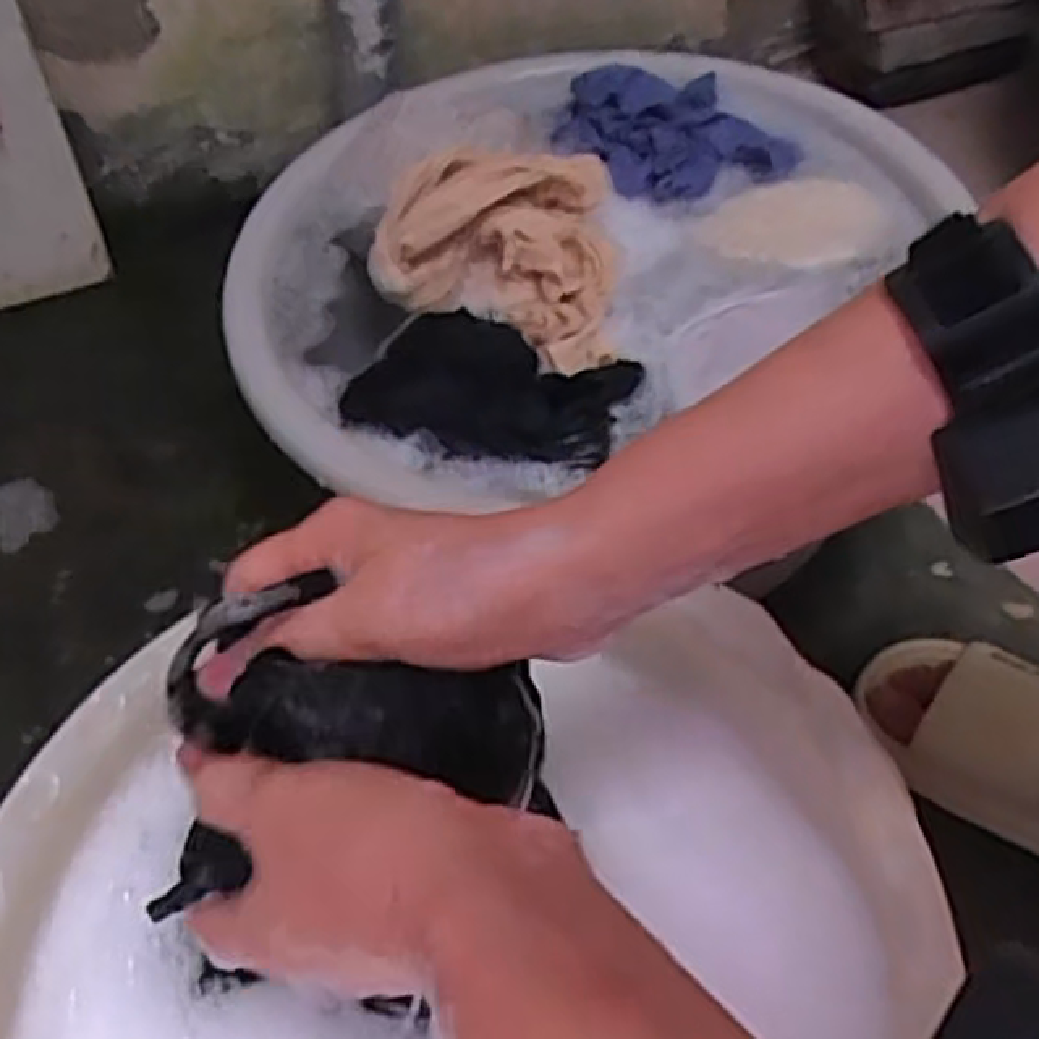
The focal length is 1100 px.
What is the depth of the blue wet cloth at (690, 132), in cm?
84.5
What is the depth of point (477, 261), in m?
0.684
